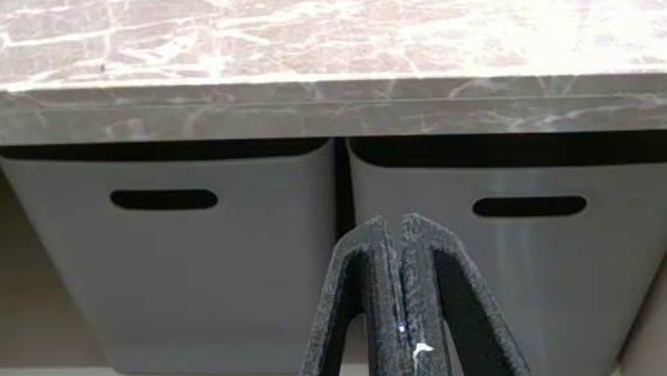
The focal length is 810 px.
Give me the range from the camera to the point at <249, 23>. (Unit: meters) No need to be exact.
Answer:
0.46 meters, roughly.
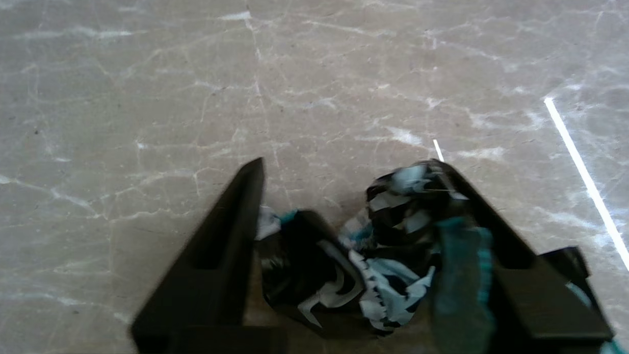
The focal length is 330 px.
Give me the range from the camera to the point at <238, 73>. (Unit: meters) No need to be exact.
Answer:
0.16 meters, roughly.
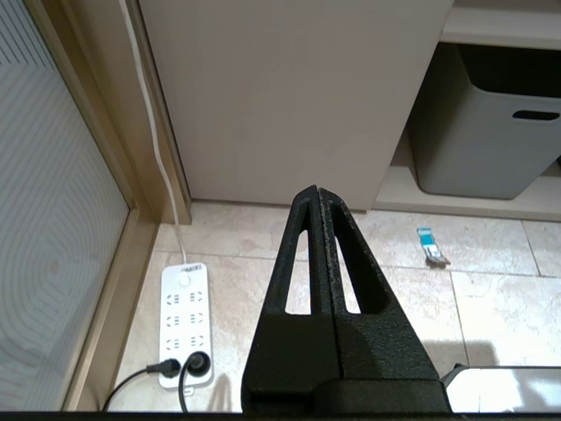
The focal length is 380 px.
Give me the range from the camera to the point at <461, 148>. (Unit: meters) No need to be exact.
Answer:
0.74 meters, roughly.
